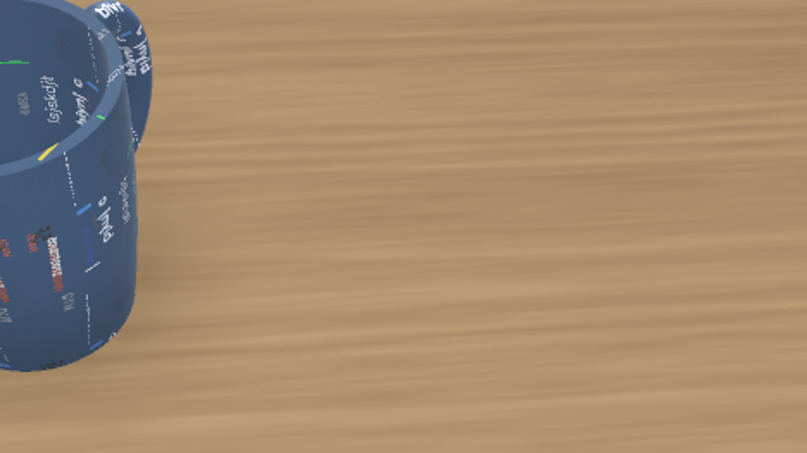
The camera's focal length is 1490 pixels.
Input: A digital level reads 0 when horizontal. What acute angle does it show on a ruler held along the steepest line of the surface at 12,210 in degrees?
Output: 88°
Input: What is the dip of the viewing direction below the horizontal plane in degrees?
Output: 47°
